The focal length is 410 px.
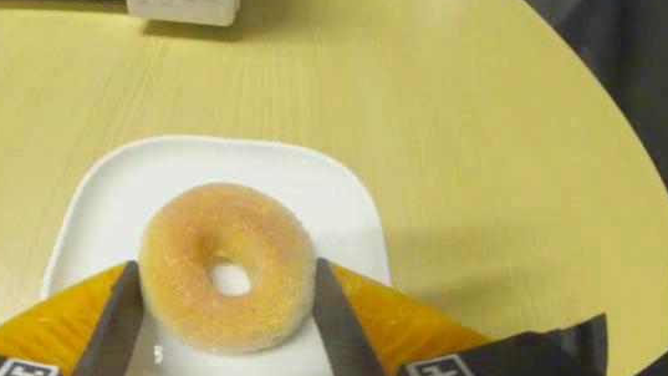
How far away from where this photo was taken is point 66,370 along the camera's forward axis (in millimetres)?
74

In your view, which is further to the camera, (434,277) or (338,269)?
(434,277)

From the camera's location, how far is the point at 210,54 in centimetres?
27.1

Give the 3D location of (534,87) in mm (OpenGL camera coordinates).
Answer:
(206, 96, -351)

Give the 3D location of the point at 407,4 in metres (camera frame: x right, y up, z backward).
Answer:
(0.093, 0.220, -0.394)

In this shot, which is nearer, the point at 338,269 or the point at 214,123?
the point at 338,269

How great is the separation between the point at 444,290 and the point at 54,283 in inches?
7.45

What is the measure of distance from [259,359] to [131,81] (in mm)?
214

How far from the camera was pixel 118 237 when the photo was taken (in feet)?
0.550

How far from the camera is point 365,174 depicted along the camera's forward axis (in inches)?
9.38

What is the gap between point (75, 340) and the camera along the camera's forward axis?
88 mm

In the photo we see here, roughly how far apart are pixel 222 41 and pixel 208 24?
20mm

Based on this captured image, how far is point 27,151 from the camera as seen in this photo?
182 mm

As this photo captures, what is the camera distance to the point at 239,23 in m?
0.304

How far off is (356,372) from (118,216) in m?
0.140

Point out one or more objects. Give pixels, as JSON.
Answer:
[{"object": "doughnut", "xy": [229, 282]}]

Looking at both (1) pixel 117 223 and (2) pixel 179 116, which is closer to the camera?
(1) pixel 117 223

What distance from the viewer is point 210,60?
0.268 meters
